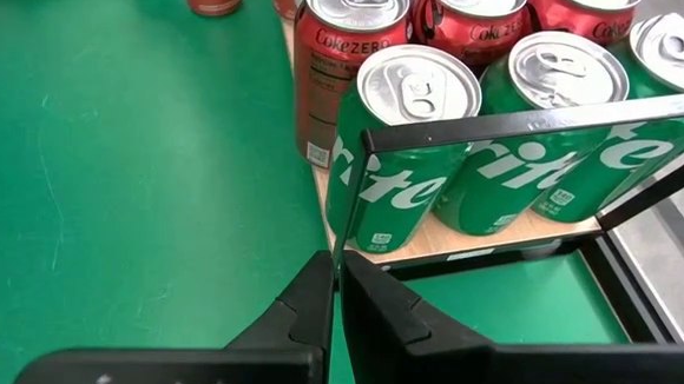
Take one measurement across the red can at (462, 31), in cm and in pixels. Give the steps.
True size: about 5.6 cm
Edges: (414, 31), (520, 31)
Size in the image = 520 - 414 = 106 px
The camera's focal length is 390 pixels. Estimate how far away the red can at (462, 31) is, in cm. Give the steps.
Distance = focal length * true size / size in the image = 390 * 5.6 / 106 = 20.6 cm
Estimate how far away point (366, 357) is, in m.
0.081
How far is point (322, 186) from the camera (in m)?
0.283
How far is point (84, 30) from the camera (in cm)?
42.6
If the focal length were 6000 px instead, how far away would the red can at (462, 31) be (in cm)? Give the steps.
Distance = focal length * true size / size in the image = 6000 * 5.6 / 106 = 317.0 cm
